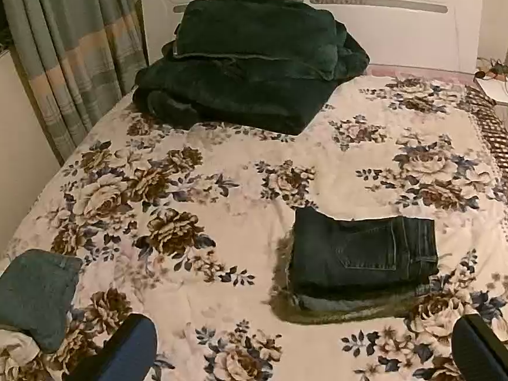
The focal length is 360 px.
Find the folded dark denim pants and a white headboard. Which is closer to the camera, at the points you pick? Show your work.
Folded dark denim pants: at (363, 251), depth ≈ 75.3 cm
White headboard: at (411, 17), depth ≈ 161.4 cm
Comparison: 75.3 < 161.4
Closer: folded dark denim pants
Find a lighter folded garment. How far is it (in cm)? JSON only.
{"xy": [347, 307], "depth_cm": 73.8}
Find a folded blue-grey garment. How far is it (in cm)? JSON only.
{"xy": [33, 297], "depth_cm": 71.3}
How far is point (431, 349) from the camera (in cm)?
73.1
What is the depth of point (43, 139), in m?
1.266
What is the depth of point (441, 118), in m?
1.384
